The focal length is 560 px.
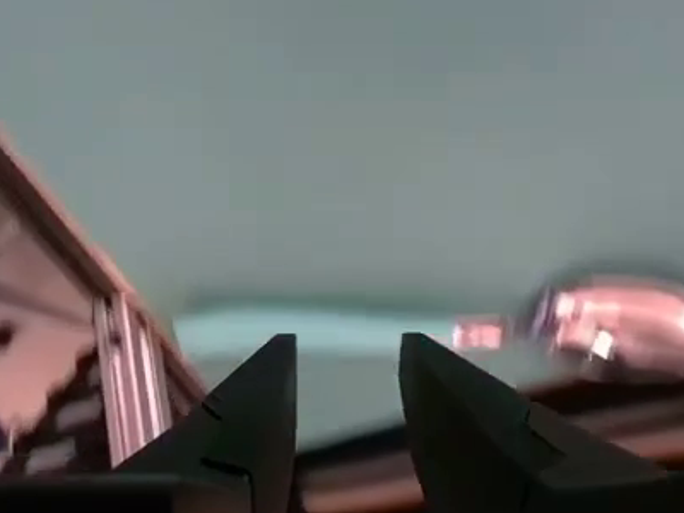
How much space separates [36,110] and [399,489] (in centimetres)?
21.5

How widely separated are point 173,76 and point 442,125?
0.283 feet

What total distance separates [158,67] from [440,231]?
10.7cm

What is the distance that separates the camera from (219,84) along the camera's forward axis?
177 millimetres

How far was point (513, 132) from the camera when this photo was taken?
6.72 inches

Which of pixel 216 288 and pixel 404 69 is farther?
pixel 216 288

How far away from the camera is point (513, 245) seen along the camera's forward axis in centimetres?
19.0

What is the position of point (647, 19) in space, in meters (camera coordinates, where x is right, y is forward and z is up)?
(0.079, 0.150, 0.061)

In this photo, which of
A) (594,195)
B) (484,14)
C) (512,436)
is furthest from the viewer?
(594,195)

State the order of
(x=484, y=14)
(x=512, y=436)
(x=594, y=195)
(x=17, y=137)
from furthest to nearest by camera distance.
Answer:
(x=17, y=137) > (x=594, y=195) > (x=484, y=14) > (x=512, y=436)

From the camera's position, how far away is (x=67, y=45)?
0.18 metres

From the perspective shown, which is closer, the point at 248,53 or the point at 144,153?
the point at 248,53

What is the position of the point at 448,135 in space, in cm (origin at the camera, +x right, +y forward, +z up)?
(3.2, 17.4, 3.7)

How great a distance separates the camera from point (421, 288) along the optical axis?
205 millimetres

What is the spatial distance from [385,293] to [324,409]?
0.07 m

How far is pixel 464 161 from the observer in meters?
0.18

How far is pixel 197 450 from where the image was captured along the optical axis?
62 millimetres

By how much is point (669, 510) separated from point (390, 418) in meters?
0.20

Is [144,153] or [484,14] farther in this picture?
[144,153]

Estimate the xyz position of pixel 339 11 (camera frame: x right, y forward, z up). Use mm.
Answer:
(-1, 160, 70)

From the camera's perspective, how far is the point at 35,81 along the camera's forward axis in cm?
18.5

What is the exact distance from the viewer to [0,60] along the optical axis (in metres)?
0.18
